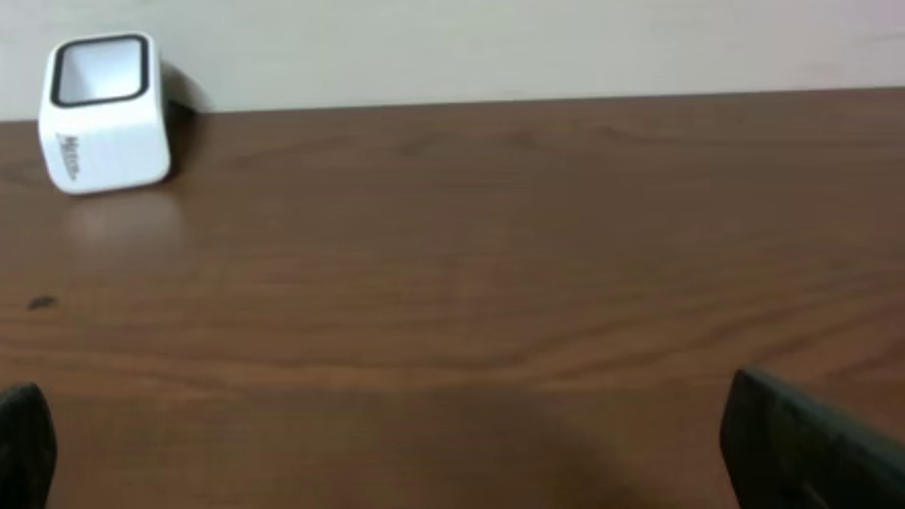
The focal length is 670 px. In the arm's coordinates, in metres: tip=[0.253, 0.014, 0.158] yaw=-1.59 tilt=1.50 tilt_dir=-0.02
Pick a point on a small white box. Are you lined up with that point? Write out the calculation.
Small white box: pixel (101, 107)
Spot straight below the gripper: below the image
Error right in the image ≈ -0.202 m
Error up in the image ≈ 0.374 m
Image right, in the arm's axes = (cos(yaw), sin(yaw)) = (cos(-1.59), sin(-1.59)) = (-0.019, -1.000)
Image up, in the arm's axes = (-sin(yaw), cos(yaw)) = (1.000, -0.019)
Move = error right × image right + error up × image up = -0.202 × (-0.019, -1.000) + 0.374 × (1.000, -0.019) = (0.378, 0.195) m
Target = tip + move = (0.253, 0.014) + (0.378, 0.195) = (0.631, 0.209) m
Length of the move = √(0.378² + 0.195²) = 0.425 m
Lined up (within 0.02 m)? 0.425 ≥ 0.02, so no
